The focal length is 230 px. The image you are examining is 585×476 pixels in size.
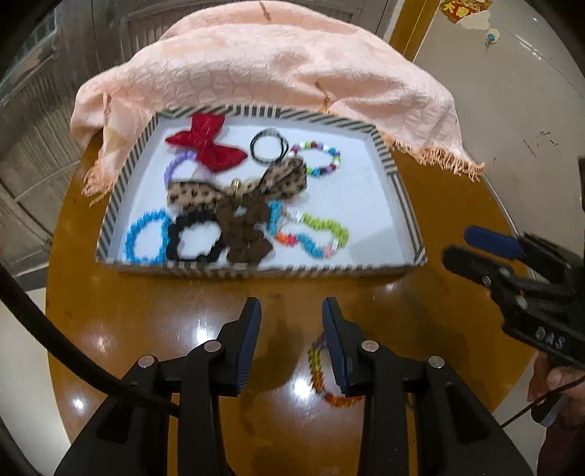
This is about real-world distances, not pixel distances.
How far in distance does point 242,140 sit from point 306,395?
1.001 ft

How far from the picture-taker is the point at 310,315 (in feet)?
0.655

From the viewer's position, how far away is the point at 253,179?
24.8cm

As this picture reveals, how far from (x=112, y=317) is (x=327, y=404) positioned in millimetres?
222

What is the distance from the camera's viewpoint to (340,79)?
0.943ft

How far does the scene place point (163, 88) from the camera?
221mm

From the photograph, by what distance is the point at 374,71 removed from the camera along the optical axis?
0.863 ft

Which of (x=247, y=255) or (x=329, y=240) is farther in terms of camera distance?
(x=329, y=240)

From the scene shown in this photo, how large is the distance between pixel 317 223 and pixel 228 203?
0.304 ft

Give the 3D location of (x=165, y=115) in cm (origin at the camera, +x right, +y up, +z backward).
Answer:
(-18.2, 18.5, -24.3)

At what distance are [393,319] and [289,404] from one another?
0.437 feet

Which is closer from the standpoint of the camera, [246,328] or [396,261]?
[246,328]

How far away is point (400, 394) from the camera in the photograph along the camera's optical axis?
52 mm

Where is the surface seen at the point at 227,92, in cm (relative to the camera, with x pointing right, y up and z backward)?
(-9.8, 22.8, -26.7)

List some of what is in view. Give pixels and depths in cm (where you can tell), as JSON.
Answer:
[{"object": "peach cloth", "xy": [278, 62], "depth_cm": 25.5}, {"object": "bare wooden table", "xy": [153, 322], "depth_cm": 17.0}, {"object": "brown scrunchie", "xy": [246, 231], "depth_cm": 20.1}, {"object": "red bow", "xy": [207, 144], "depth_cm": 23.9}, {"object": "multicoloured bead bracelet", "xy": [321, 159]}, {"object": "leopard-print bow", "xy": [255, 184], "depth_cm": 21.8}]

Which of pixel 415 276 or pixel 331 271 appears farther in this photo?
pixel 415 276

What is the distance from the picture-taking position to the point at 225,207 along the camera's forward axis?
0.205 m

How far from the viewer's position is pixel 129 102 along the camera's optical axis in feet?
0.719
